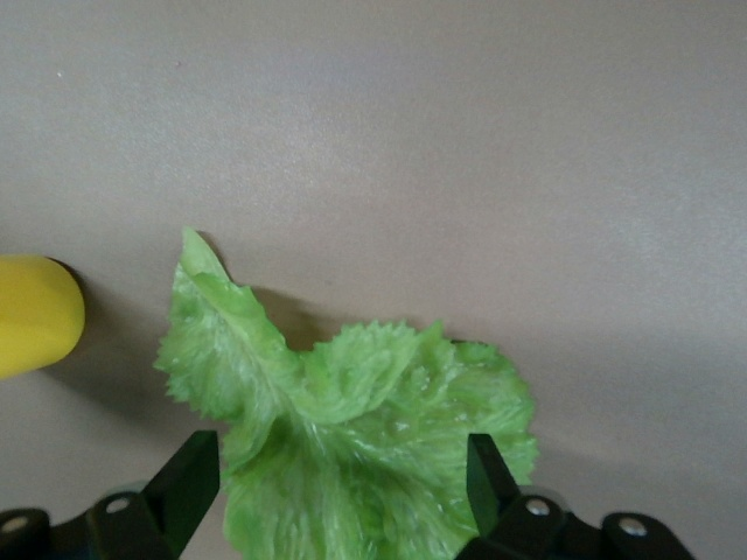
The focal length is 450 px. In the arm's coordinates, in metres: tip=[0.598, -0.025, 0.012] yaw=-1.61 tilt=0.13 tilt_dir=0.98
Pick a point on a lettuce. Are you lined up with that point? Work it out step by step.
Lettuce: pixel (351, 455)
Going straight down, the gripper lands at: (350, 438)
Offset right in the image ≈ 0.001 m
Offset up in the image ≈ -0.007 m
Image right, in the arm's axes = (cos(yaw), sin(yaw)) = (cos(-1.61), sin(-1.61)) = (-0.039, -0.999)
Image up, in the arm's axes = (-sin(yaw), cos(yaw)) = (0.999, -0.039)
Move = offset right · image right + offset up · image up = 0.001 · (-0.039, -0.999) + (-0.007) · (0.999, -0.039) = (-0.007, -0.001) m
New position = tip + move = (0.598, -0.025) + (-0.007, -0.001) = (0.591, -0.026) m
Length of the move = √((-0.007)² + (-0.001)²) = 0.007 m
Lined up (within 0.02 m)? 0.007 < 0.02, so yes
